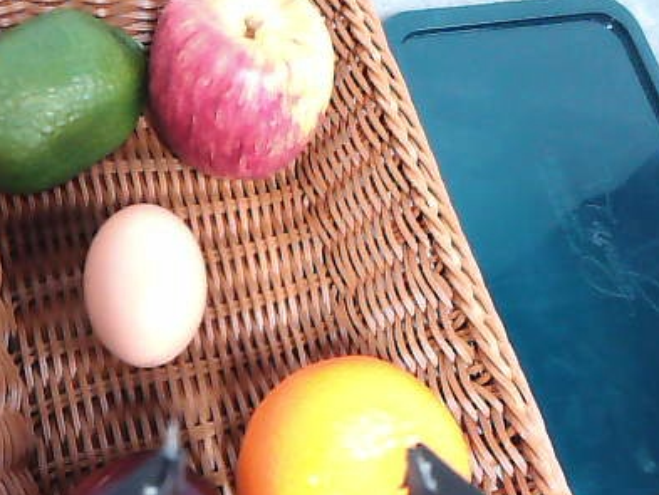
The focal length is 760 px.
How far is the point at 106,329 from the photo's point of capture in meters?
0.259

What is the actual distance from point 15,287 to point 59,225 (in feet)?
0.098

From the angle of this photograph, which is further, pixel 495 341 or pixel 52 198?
pixel 52 198

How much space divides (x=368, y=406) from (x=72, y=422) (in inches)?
4.31

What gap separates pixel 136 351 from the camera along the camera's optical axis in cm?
25.8

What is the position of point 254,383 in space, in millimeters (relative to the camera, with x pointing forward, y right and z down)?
(297, -30, 54)

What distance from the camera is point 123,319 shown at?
0.255 metres

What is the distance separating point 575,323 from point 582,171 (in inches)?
3.32

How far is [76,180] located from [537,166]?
0.223 metres

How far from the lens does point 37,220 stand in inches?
11.68

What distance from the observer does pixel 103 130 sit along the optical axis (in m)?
0.281

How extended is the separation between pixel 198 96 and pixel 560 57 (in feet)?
0.768

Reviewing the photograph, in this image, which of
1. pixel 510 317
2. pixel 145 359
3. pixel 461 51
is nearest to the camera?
pixel 145 359

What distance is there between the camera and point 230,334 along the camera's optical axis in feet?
0.991

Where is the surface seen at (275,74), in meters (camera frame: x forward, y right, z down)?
(0.273, -0.019, -0.061)

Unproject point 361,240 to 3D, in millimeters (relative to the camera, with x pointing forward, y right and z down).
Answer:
(312, 13, -3)

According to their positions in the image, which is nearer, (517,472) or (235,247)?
(517,472)

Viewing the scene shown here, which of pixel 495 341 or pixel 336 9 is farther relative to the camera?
pixel 336 9

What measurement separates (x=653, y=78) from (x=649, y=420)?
193 millimetres

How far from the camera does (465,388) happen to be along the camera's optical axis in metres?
0.276

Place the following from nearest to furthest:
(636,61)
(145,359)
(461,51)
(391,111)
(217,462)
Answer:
1. (145,359)
2. (217,462)
3. (391,111)
4. (461,51)
5. (636,61)

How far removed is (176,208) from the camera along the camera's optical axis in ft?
1.039

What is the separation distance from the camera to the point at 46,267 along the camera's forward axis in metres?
0.290
